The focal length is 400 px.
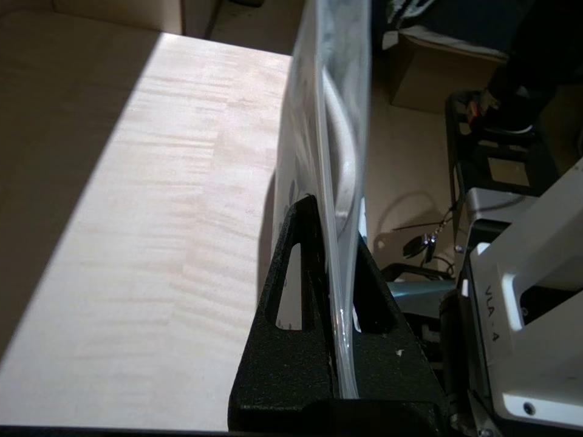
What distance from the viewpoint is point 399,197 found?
54.88 inches

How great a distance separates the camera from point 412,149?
5.076 ft

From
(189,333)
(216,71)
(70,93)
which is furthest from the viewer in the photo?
(216,71)

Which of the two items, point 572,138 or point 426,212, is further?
point 572,138

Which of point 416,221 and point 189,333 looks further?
point 416,221

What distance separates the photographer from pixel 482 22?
1327mm

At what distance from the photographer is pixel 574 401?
0.38 metres

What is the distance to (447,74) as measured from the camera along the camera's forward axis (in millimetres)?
1502

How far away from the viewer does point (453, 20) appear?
1.34 meters

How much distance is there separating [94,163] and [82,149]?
0.058ft

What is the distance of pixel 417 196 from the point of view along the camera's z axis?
1411mm

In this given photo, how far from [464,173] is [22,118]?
526mm

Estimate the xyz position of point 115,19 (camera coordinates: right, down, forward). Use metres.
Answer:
(-0.179, -0.201, 0.396)

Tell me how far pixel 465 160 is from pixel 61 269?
53.6 cm

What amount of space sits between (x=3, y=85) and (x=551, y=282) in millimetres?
606

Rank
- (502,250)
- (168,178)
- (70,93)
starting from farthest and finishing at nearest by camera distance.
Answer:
(502,250) > (70,93) > (168,178)

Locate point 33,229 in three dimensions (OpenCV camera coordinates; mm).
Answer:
(-170, 7, 255)

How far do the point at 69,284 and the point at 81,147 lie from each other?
0.386ft

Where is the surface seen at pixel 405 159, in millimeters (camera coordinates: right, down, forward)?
(432, -221, 1510)

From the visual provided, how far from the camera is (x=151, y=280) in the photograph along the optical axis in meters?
0.25

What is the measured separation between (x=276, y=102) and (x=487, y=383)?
36.3 centimetres

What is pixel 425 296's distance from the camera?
2.857 feet

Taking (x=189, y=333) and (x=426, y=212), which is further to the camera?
(x=426, y=212)
